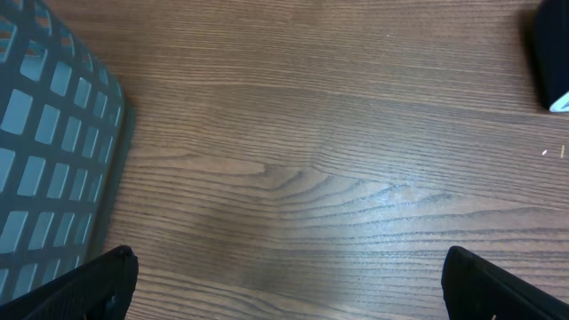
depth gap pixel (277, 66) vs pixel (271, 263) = 4.9 cm.
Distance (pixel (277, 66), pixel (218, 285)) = 24.3 cm.
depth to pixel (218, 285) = 28.1 cm.
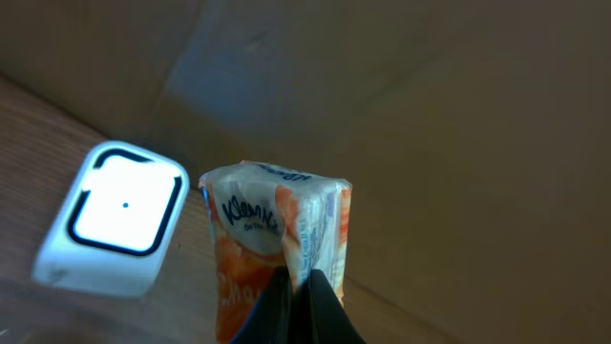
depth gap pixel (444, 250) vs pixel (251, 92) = 8.2 cm.
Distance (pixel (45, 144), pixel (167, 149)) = 11.1 cm.
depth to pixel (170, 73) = 27.5 cm.
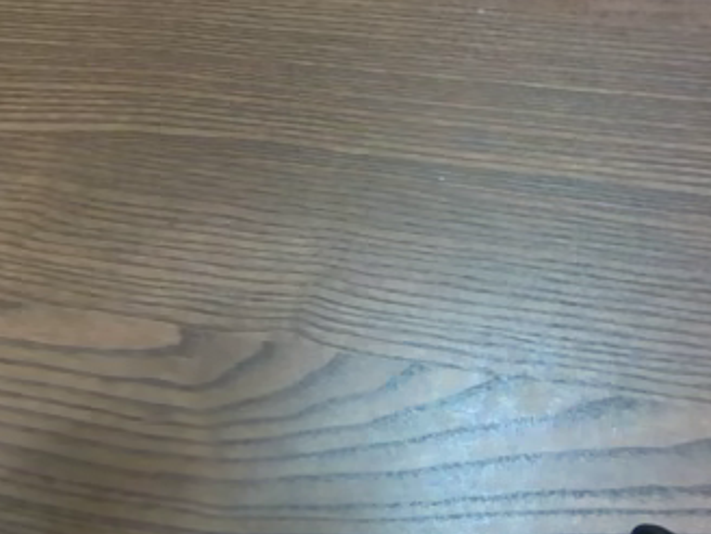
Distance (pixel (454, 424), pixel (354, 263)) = 7.9 cm.
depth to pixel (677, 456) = 29.9 cm.
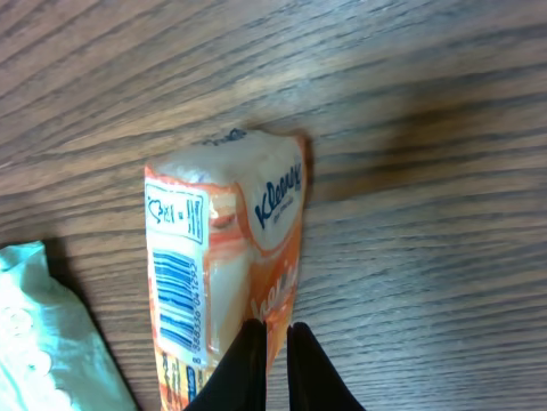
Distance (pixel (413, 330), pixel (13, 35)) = 18.0 cm.
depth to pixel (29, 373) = 15.4 cm.
